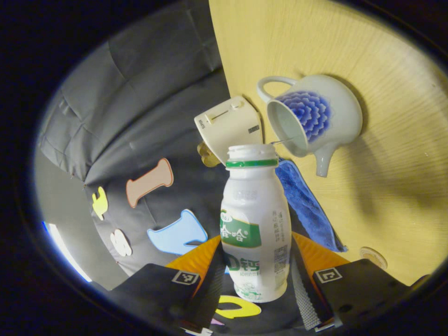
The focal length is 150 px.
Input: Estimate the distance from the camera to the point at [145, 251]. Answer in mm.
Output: It's roughly 601 mm from the lens.
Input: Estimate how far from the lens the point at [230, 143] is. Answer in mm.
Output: Depth: 430 mm.
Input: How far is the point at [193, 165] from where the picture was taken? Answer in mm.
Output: Maybe 642 mm.
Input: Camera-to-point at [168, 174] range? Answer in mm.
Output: Roughly 664 mm.
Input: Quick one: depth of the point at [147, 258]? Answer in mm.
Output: It's roughly 595 mm from the lens.
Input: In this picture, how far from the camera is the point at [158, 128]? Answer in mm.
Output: About 732 mm from the camera.
